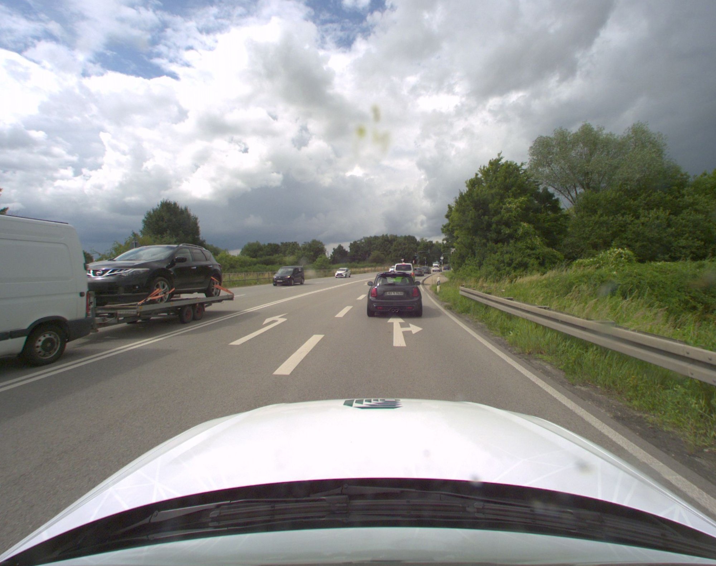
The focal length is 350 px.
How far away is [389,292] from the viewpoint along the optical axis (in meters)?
10.3

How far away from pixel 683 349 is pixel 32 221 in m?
8.89

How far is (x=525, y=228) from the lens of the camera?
25.0 metres

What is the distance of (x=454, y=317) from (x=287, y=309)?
20.8 feet

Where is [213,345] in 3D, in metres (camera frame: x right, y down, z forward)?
(-2.92, 1.25, 7.20)

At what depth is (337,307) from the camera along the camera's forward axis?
13594 millimetres

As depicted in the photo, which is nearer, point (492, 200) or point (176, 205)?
point (492, 200)

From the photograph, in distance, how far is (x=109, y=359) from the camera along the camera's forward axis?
20.5 ft

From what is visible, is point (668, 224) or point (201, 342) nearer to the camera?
point (201, 342)

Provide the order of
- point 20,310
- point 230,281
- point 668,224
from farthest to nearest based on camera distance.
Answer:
point 668,224, point 230,281, point 20,310

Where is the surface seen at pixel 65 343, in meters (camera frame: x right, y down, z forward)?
(-5.09, 1.03, 6.25)

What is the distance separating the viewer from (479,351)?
6.36m

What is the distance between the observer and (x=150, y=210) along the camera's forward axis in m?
54.3

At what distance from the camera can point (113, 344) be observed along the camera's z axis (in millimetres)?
7440

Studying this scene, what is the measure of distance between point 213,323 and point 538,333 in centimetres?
838

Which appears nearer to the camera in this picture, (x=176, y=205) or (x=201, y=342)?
(x=201, y=342)

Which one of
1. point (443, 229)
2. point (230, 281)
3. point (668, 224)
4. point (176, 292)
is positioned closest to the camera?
point (176, 292)

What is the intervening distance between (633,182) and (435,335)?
85.9 feet

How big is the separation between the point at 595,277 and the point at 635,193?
57.7 ft

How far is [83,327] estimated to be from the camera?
6565 mm

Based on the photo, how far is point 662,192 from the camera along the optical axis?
23.2 metres

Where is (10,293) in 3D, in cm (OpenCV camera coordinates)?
(-513, 14, 529)

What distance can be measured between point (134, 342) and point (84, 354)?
1080mm
